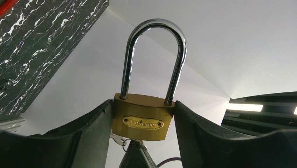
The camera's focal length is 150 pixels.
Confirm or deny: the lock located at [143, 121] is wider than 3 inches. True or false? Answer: false
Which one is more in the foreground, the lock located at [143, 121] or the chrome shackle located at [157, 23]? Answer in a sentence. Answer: Comparing the lock located at [143, 121] and the chrome shackle located at [157, 23], the smaller distance from the camera belongs to the chrome shackle.
